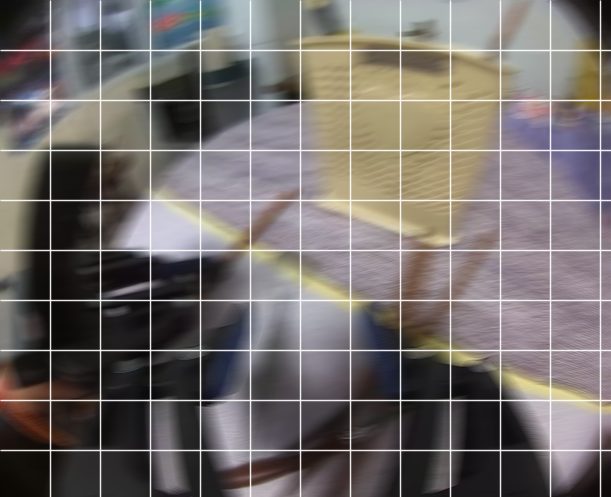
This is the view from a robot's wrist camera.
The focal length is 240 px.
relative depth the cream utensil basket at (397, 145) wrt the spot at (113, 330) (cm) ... 6.8
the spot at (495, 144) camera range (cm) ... 30.1
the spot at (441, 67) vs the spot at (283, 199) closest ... spot at (441, 67)
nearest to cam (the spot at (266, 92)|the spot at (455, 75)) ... spot at (455, 75)
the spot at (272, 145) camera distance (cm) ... 33.2
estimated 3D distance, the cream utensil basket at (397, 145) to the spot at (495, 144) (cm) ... 35.6
